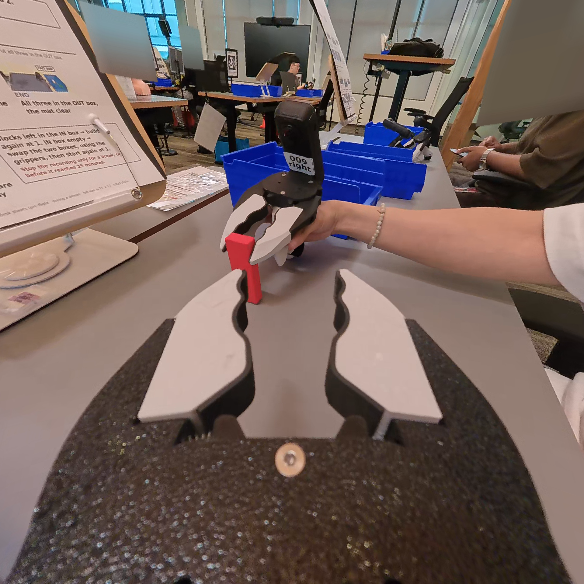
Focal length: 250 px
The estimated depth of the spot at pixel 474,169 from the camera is 102.3 cm.
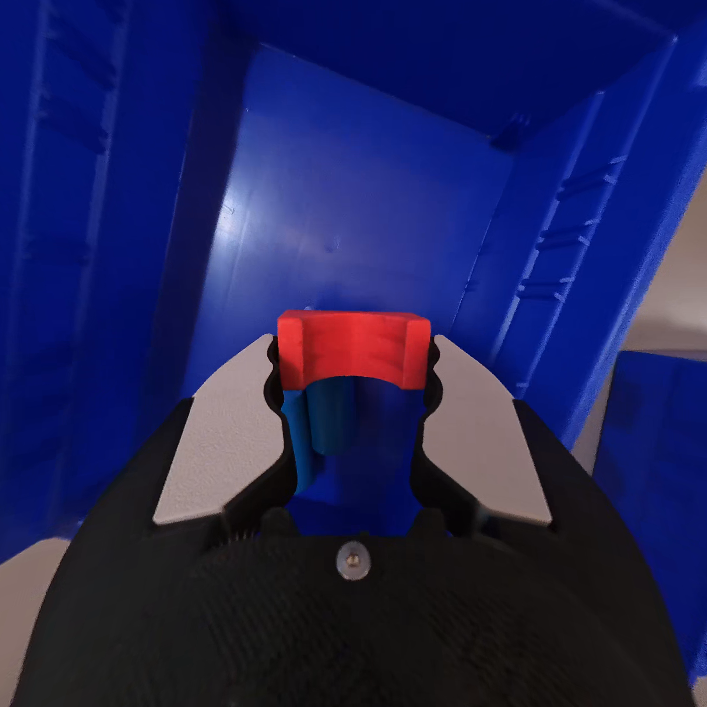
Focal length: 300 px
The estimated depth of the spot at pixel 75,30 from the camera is 10.0 cm.
